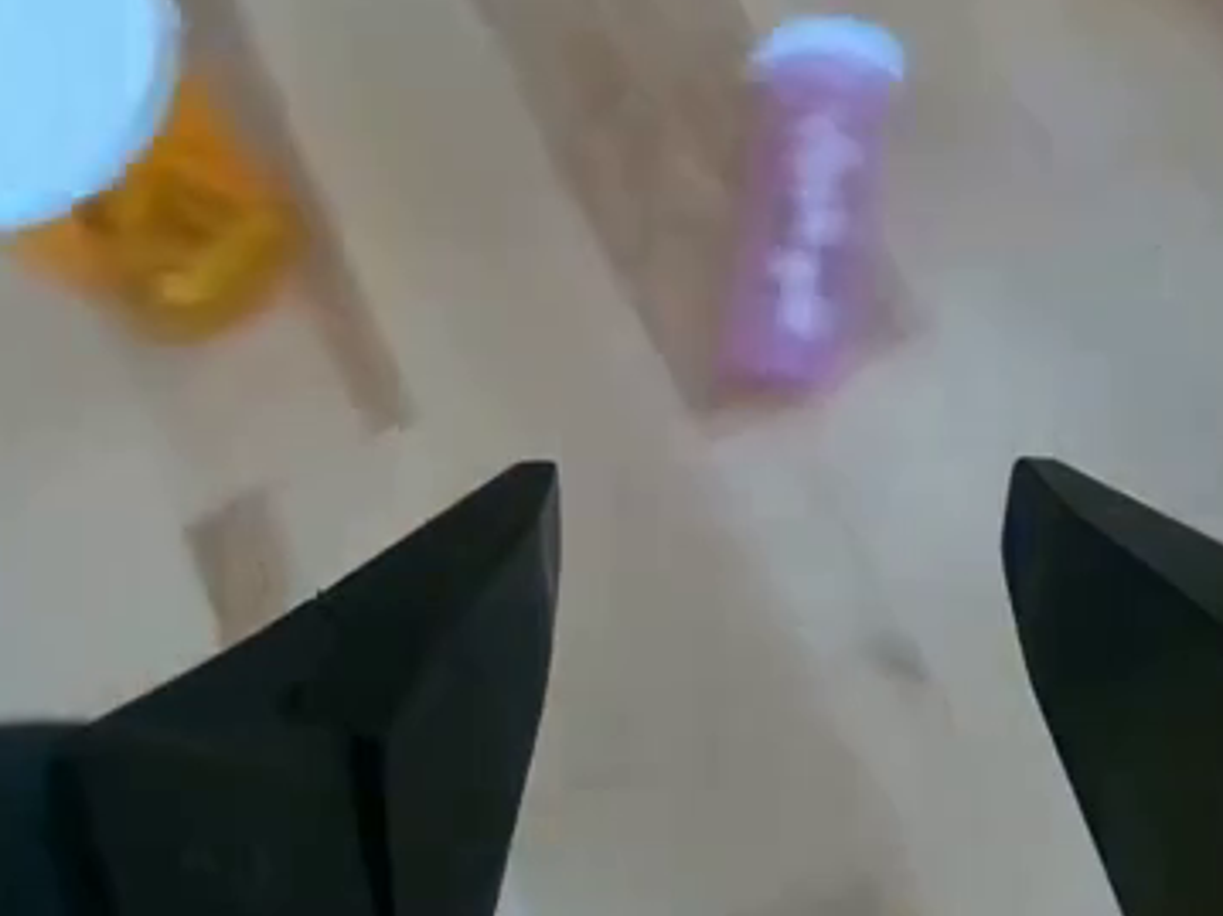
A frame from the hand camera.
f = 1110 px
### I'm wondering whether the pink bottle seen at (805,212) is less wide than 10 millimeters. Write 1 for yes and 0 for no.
0

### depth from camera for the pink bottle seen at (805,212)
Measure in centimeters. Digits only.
21.0

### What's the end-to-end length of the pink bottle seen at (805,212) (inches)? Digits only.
2.9

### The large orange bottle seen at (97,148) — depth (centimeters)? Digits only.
13.6

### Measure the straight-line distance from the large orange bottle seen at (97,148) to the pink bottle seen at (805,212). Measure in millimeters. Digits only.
121

